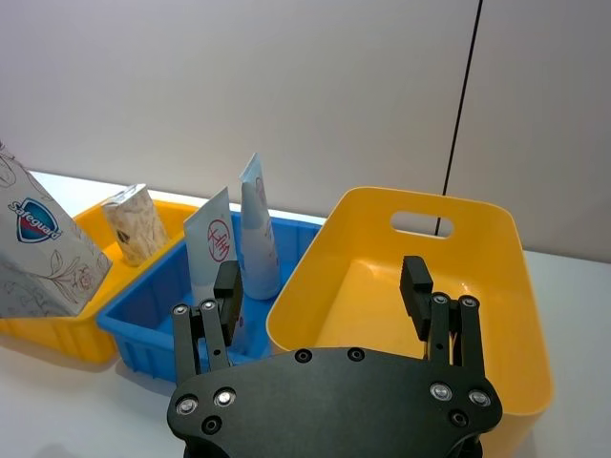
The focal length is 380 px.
farther of pixel (552, 28) and pixel (413, 180) = Pixel (413, 180).
camera range gap pixel (90, 93) over pixel (195, 397) = 59.9 cm.
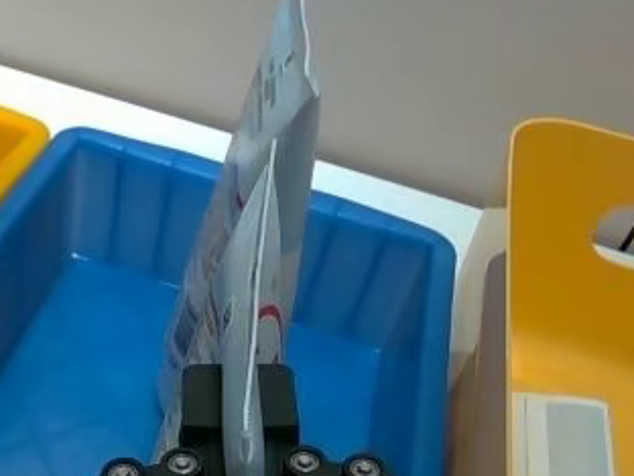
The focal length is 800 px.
farther of pixel (51, 393) and pixel (179, 243) = Pixel (179, 243).
